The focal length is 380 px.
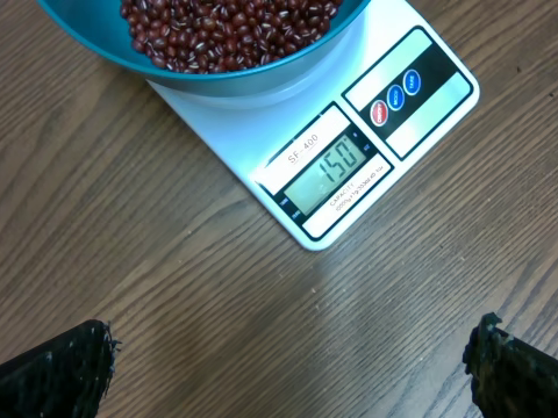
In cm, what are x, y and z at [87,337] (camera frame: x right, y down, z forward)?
(-4.4, 3.0, 8.8)

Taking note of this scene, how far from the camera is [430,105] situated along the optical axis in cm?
23.0

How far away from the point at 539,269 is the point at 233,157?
20.8 cm

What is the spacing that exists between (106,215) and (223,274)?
8.5 centimetres

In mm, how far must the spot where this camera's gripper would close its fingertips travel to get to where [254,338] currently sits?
150

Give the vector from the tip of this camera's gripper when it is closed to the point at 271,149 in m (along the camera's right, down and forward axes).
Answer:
(-0.008, -0.070, 0.132)

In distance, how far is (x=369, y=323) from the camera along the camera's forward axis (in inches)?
9.25

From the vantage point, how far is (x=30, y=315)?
0.798 ft

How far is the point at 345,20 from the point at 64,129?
200 mm

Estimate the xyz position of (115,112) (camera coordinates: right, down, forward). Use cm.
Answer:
(-10.8, -6.4, 25.4)

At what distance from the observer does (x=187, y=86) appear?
0.162 meters

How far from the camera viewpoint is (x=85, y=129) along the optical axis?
25.4 cm

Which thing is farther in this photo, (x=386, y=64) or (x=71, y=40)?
(x=71, y=40)

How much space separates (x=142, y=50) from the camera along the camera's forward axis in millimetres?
207

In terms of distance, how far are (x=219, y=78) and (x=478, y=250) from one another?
192mm

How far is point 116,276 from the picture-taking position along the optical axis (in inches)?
9.59

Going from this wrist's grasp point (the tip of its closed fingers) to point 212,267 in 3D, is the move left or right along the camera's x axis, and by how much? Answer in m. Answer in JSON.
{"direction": "left", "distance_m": 0.046}

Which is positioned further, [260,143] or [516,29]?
[516,29]

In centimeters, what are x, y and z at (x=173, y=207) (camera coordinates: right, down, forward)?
(-6.7, -0.1, 24.7)

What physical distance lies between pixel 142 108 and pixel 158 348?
0.511ft

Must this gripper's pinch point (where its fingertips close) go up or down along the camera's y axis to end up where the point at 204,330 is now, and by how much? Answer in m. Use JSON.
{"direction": "down", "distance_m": 0.042}

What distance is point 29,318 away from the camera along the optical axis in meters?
0.243

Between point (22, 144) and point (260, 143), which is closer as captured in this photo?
point (260, 143)

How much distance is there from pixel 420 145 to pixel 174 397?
21.8 centimetres

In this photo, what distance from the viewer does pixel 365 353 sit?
0.233 metres
